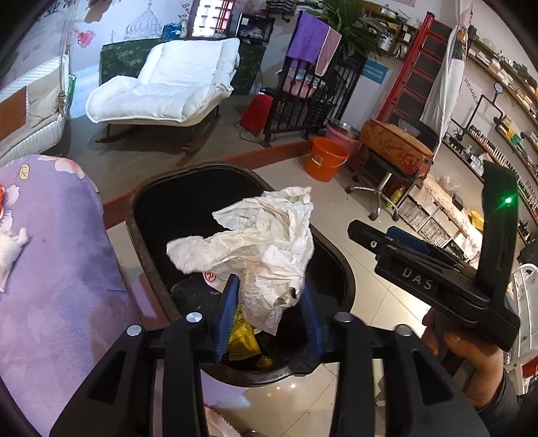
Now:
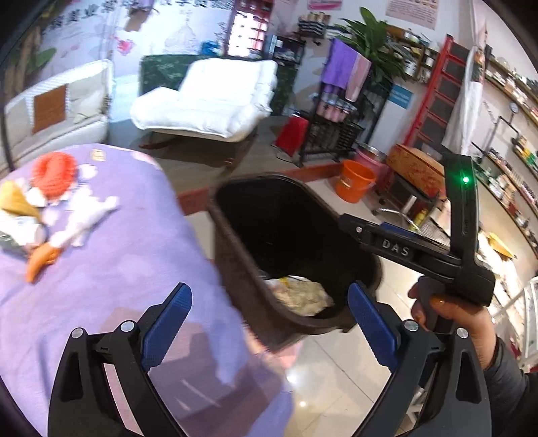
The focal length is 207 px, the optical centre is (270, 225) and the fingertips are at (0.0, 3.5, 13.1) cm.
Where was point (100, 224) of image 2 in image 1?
[17, 262]
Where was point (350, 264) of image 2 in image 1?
[313, 269]
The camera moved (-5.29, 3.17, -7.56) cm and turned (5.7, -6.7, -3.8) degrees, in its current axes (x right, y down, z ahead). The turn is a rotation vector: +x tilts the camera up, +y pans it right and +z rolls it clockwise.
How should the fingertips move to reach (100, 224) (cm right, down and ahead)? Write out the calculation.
Match in image 1: (17, 262)
Lens distortion: too large to triangulate
Depth ≈ 18.0 cm
Right of the camera ≈ -19.6 cm
Down from the camera ≈ -0.2 cm
Offset = (right, down, depth) - fingertips = (-19.6, -0.2, 18.0) - (0.0, 3.5, 13.1) = (-19.6, -3.7, 4.9) cm
If I closed now, would that point be between the fingertips? no
